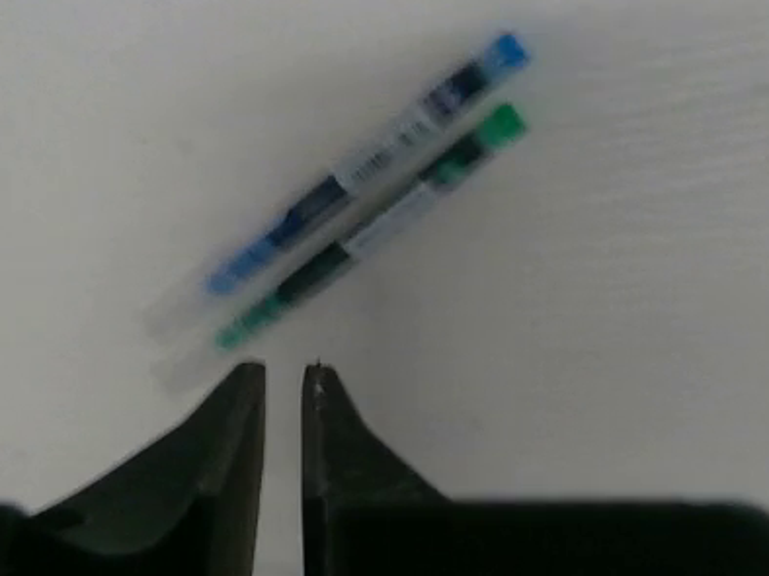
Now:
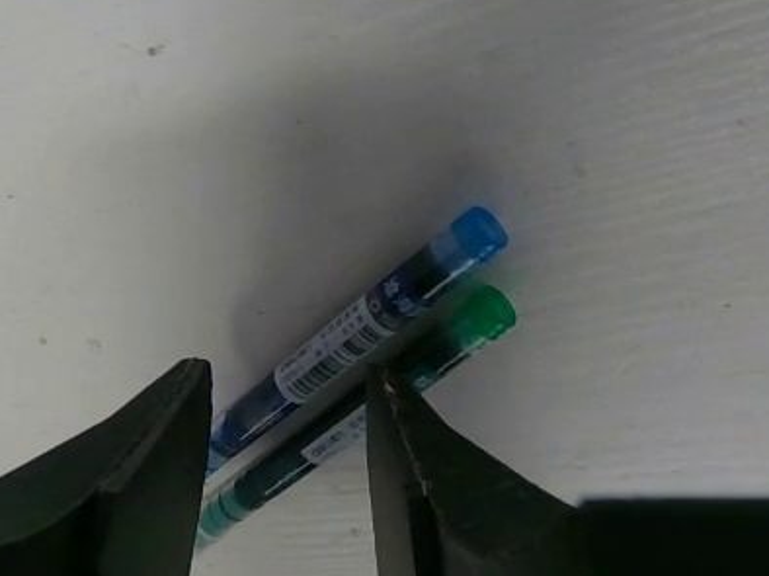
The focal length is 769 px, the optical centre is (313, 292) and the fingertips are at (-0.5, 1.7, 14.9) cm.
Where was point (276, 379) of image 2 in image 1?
[338, 173]
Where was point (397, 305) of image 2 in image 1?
[445, 105]
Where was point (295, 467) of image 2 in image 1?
[337, 265]
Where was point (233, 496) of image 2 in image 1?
[276, 295]
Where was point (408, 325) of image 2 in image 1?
[451, 125]
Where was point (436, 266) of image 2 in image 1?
[477, 75]
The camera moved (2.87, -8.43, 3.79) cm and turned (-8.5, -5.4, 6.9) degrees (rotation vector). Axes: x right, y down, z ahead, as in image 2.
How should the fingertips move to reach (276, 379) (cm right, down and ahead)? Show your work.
In image 1: (338, 173)
Lens distortion: small
With the camera's turn undone = (338, 173) rotated by (8.5, 5.4, -6.9) degrees = (391, 45)
Parallax in y = 45 - 379 = -334 px
Pixels from centre = 45 - 292 = -247 px
Depth = (focal length * move down - pixels from centre * move ahead) / parallax = (769 * (-8.43) - (-247) * 3.79) / (-334) = (-6482.67 - (-936.13)) / (-334) = -5546.54 / (-334) = 16.6 cm
Right of the camera = (x - centre x) * depth / focal length = (276 - 313) * 16.6 / 769 = -0.8 cm
Down from the camera = (y - centre y) * depth / focal length = (379 - 292) * 16.6 / 769 = 1.9 cm
From the fingertips = (right, down, depth) - fingertips = (-0.8, 1.9, 16.6) - (-0.5, 1.7, 14.9) = (-0.3, 0.2, 1.7) cm
If I closed now, would that point be between the fingertips? maybe
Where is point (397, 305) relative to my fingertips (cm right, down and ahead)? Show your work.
In image 1: (445, 105)
Lens distortion: small
With the camera's turn undone = (445, 105) rotated by (8.5, 5.4, -6.9) degrees = (497, -47)
Parallax in y = -47 - 305 = -352 px
Pixels from centre = -47 - 292 = -339 px
Depth = (focal length * move down - pixels from centre * move ahead) / parallax = (769 * (-8.43) - (-339) * 3.79) / (-352) = (-6482.67 - (-1284.81)) / (-352) = -5197.86 / (-352) = 14.8 cm
Right of the camera = (x - centre x) * depth / focal length = (397 - 313) * 14.8 / 769 = 1.6 cm
Down from the camera = (y - centre y) * depth / focal length = (305 - 292) * 14.8 / 769 = 0.3 cm
From the fingertips = (right, down, depth) - fingertips = (1.6, 0.3, 14.8) - (-0.5, 1.7, 14.9) = (2.1, -1.4, -0.1) cm
If I closed now, would that point be between the fingertips? maybe
